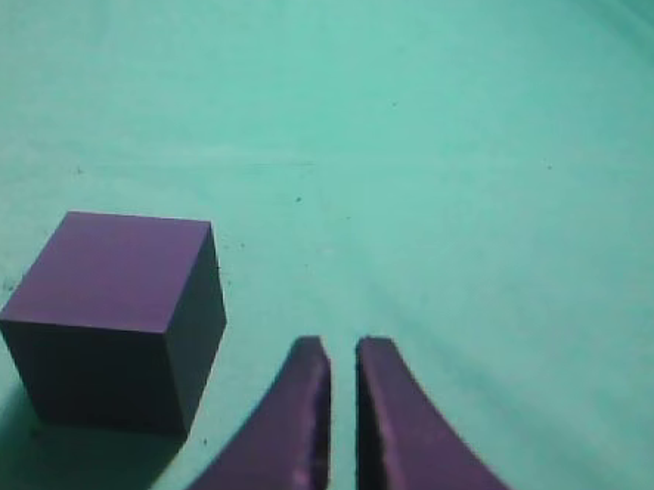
Input: Guess how far the cube block at (115, 321) is from the lens. Tell me briefly.
Output: Around 9.0 inches.
Input: whats closer to the camera the spot at pixel (204, 70) or the green cloth at (487, 146)
Answer in a sentence.
Output: The green cloth at (487, 146) is closest.
Input: What's the camera's distance to the spot at pixel (569, 76)? Answer in a sentence.
Output: The spot at pixel (569, 76) sits about 17.2 inches away.
Input: How far does the spot at pixel (185, 254) lie from the point of view of this shot? Tell me briefly.
Output: 9.8 inches or so.
Input: What is the distance between the camera and the spot at pixel (31, 360)? Tell me briefly.
Output: Estimated at 9.5 inches.
